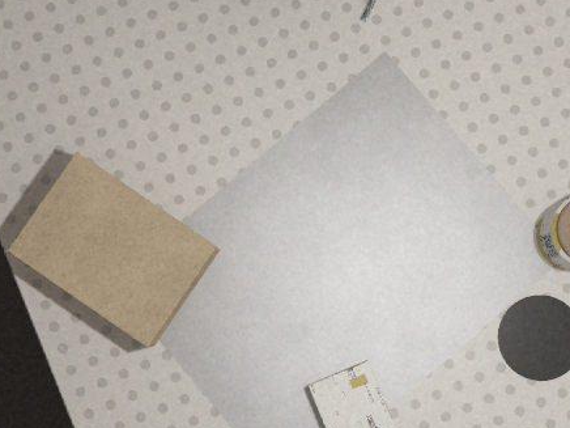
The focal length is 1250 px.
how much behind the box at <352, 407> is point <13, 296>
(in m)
Behind the box at <352, 407>, at a greater camera distance, sits point <13, 296>, by 0.80 meters.
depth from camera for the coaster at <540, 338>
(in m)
From the viewpoint of this photo, the coaster at <540, 338> is 1.50 meters away.
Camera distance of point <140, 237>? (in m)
The camera sees point <140, 237> at a depth of 1.44 meters.
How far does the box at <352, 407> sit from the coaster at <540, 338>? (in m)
distance from the coaster at <540, 338> to the box at <352, 407> is roughly 0.24 meters
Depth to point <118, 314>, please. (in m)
Point <118, 314> appears at a camera distance of 1.44 meters.
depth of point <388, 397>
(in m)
Along the camera's viewing axis, point <388, 397> is 1.50 meters out.
